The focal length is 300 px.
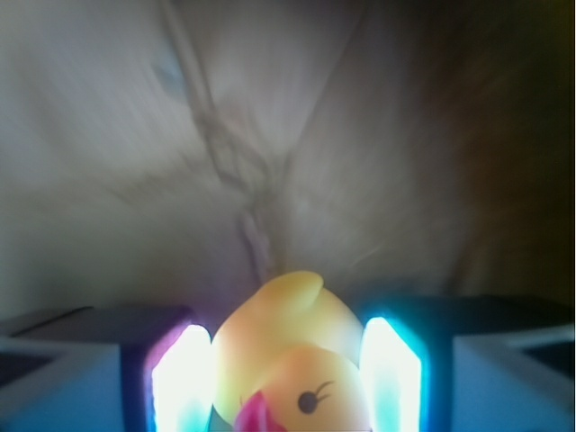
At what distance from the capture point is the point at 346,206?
3.75 inches

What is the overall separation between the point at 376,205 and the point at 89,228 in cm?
8.5

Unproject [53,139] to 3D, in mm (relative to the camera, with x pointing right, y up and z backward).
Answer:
(-56, 21, -72)

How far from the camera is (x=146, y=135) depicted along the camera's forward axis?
0.257 ft

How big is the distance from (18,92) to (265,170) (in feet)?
0.22

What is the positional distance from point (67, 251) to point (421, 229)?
0.350 feet

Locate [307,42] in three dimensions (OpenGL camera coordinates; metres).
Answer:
(0.010, 0.050, -0.082)

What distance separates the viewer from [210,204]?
85 mm

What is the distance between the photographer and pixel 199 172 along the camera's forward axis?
83 millimetres

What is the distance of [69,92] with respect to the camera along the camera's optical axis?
7.2 cm

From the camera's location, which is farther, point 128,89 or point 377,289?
point 377,289

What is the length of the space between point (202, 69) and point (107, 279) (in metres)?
0.06

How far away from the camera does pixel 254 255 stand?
0.297 ft

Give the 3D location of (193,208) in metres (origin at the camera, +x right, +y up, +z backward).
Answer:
(-0.023, 0.003, -0.084)

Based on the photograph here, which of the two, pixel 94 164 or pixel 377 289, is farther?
pixel 377 289

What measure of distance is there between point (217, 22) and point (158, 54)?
0.058 ft

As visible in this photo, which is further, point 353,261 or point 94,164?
point 353,261

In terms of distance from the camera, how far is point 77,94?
72 mm

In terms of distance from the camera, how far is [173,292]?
3.32 inches

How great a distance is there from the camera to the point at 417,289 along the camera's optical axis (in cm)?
10.2
